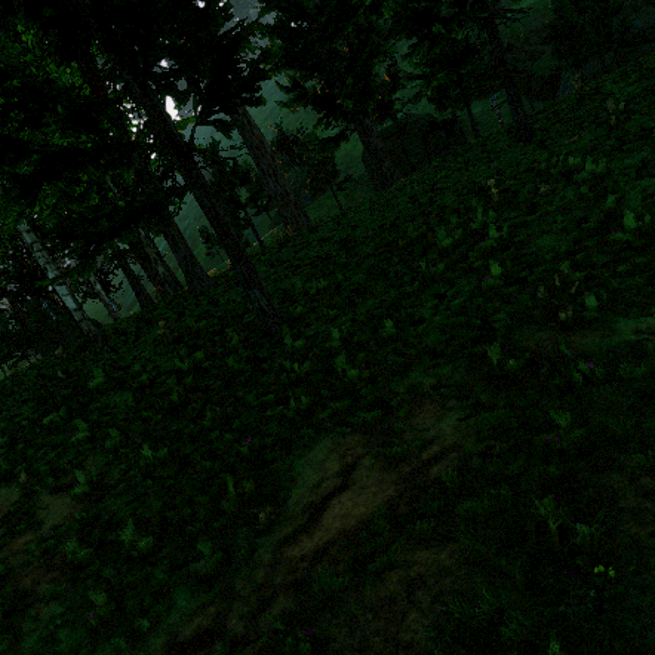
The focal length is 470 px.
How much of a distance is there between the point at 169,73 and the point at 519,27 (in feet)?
127

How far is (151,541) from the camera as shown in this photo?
6.45 metres

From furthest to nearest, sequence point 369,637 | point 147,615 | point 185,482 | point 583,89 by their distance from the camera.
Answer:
point 583,89, point 185,482, point 147,615, point 369,637

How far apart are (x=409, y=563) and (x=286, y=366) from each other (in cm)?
520

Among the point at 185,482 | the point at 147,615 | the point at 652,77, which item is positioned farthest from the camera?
the point at 652,77

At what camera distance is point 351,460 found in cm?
636

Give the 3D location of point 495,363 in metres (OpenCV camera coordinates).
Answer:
(2.28, 0.51, 6.33)

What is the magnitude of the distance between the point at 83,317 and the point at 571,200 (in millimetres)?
14351

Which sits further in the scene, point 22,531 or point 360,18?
point 360,18

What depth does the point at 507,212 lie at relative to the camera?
36.9 feet

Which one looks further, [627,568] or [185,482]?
[185,482]

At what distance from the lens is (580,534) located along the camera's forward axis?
3.20 meters

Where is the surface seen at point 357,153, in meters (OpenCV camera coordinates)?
(3.09, -17.14, 48.43)

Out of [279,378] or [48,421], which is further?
[48,421]

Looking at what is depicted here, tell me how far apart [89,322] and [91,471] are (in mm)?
7139

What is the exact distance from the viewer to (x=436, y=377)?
7.19 meters

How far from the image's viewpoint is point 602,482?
3.89 m

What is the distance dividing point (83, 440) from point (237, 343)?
13.5 feet

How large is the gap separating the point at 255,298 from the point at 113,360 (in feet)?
19.3

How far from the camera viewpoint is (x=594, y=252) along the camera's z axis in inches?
335

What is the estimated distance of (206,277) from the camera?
16.8m

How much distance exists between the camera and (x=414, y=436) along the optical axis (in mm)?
6190

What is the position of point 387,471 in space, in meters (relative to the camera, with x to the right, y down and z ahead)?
(0.74, 1.80, 5.73)
